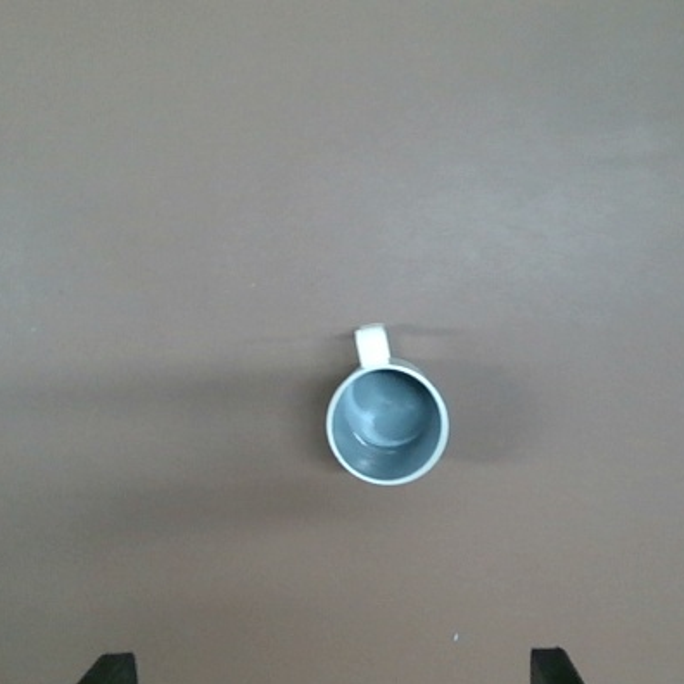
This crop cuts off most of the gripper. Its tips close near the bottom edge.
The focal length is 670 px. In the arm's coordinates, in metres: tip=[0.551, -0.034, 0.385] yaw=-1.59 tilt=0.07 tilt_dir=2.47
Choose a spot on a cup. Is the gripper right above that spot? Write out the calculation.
Cup: at (386, 413)
Where the gripper would land: (383, 410)
Error right in the image ≈ 0.002 m
Error up in the image ≈ -0.003 m
Image right, in the arm's axes = (cos(yaw), sin(yaw)) = (cos(-1.59), sin(-1.59)) = (-0.019, -1.000)
Image up, in the arm's axes = (-sin(yaw), cos(yaw)) = (1.000, -0.019)
Move = error right · image right + error up · image up = 0.002 · (-0.019, -1.000) + (-0.003) · (1.000, -0.019) = (-0.003, -0.002) m
Goal = tip + move = (0.551, -0.034) + (-0.003, -0.002) = (0.548, -0.036) m
Distance to move = √((-0.003)² + (-0.002)²) = 0.004 m
Lined up (within 0.02 m)? 0.004 < 0.02, so yes
